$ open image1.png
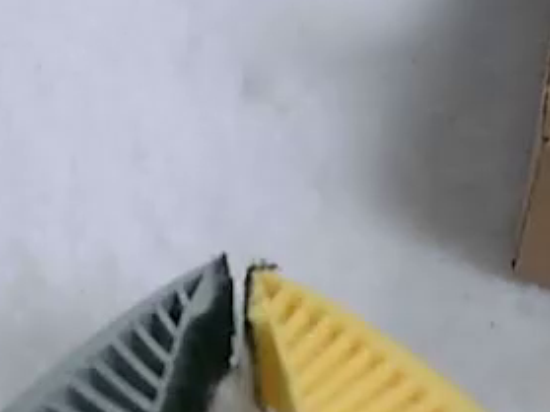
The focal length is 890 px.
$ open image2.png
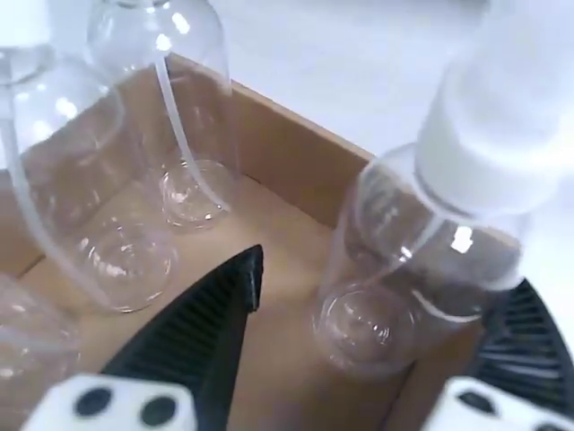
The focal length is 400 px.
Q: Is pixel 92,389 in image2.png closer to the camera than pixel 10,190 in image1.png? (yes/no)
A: yes
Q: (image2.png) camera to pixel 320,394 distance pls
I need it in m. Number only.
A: 0.159
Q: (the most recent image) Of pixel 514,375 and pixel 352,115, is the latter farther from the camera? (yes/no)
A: yes
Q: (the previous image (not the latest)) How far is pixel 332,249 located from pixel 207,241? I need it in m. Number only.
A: 0.029
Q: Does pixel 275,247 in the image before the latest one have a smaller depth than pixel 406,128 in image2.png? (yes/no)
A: yes
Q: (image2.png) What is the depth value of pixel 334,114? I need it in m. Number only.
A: 0.236
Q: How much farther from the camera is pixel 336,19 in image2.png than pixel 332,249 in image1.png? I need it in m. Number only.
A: 0.083
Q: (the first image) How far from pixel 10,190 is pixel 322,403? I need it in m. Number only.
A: 0.136
